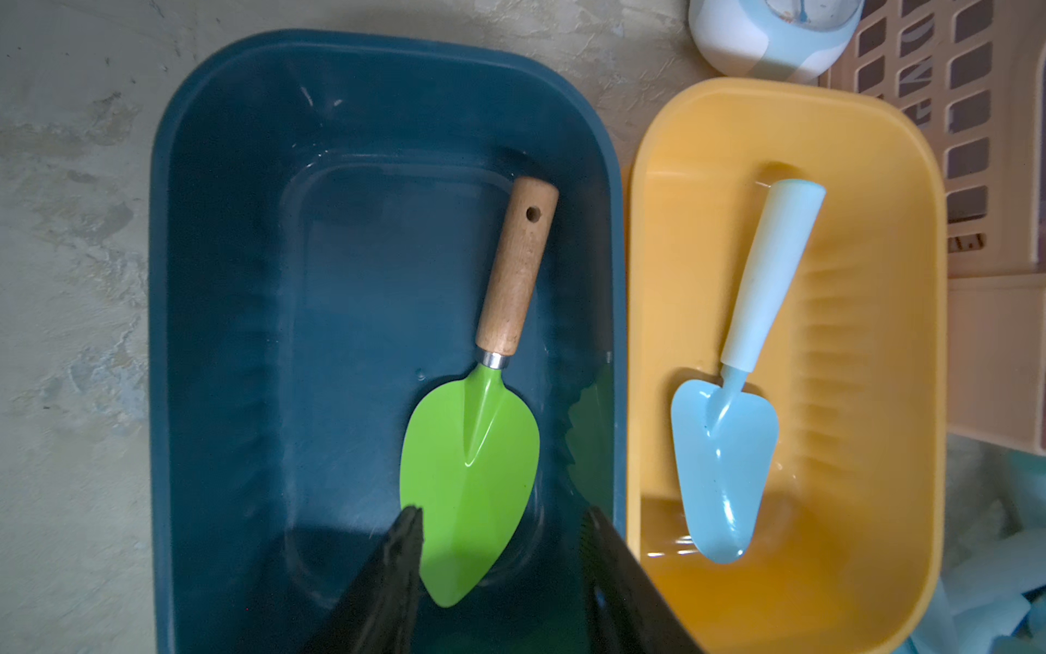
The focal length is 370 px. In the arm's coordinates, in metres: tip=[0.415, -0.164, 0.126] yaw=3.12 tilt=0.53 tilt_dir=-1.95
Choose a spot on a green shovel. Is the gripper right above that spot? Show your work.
Green shovel: pixel (470, 443)
Spot straight below the gripper: (472, 428)
Offset right in the image ≈ -0.001 m
Offset up in the image ≈ -0.008 m
Image right, in the arm's axes = (cos(yaw), sin(yaw)) = (cos(3.12), sin(3.12)) = (-1.000, 0.022)
Image up, in the arm's axes = (-sin(yaw), cos(yaw)) = (-0.022, -1.000)
Move = offset right * image right + offset up * image up = -0.001 * (-1.000, 0.022) + (-0.008) * (-0.022, -1.000) = (0.001, 0.008) m
Target = tip + move = (0.415, -0.164) + (0.001, 0.008) = (0.416, -0.156) m
Distance to move = sqrt(0.001^2 + 0.008^2) = 0.008 m
Lined up (within 0.02 m)? 0.008 < 0.02, so yes
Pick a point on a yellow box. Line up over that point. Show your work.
Yellow box: pixel (829, 584)
Spot straight below the gripper: (472, 428)
Offset right in the image ≈ 0.187 m
Offset up in the image ≈ -0.080 m
Image right, in the arm's axes = (cos(yaw), sin(yaw)) = (cos(3.12), sin(3.12)) = (-1.000, 0.022)
Image up, in the arm's axes = (-sin(yaw), cos(yaw)) = (-0.022, -1.000)
Move = offset right * image right + offset up * image up = 0.187 * (-1.000, 0.022) + (-0.080) * (-0.022, -1.000) = (-0.185, 0.084) m
Target = tip + move = (0.415, -0.164) + (-0.185, 0.084) = (0.230, -0.080) m
Distance to move = sqrt((-0.185)^2 + 0.084^2) = 0.203 m
Lined up before moving (within 0.02 m)? 0.203 >= 0.02, so no
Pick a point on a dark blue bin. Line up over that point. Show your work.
Dark blue bin: pixel (343, 151)
Spot straight below the gripper: (472, 428)
Offset right in the image ≈ -0.063 m
Offset up in the image ≈ 0.129 m
Image right, in the arm's axes = (cos(yaw), sin(yaw)) = (cos(3.12), sin(3.12)) = (-1.000, 0.022)
Image up, in the arm's axes = (-sin(yaw), cos(yaw)) = (-0.022, -1.000)
Move = offset right * image right + offset up * image up = -0.063 * (-1.000, 0.022) + 0.129 * (-0.022, -1.000) = (0.060, -0.130) m
Target = tip + move = (0.415, -0.164) + (0.060, -0.130) = (0.475, -0.294) m
Distance to move = sqrt(0.060^2 + (-0.130)^2) = 0.143 m
Lined up before moving (within 0.02 m)? 0.143 >= 0.02, so no
